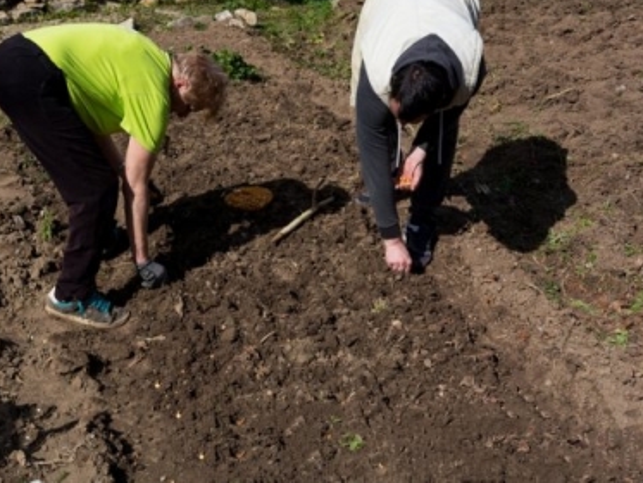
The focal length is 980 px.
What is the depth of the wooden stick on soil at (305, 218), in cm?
538.1
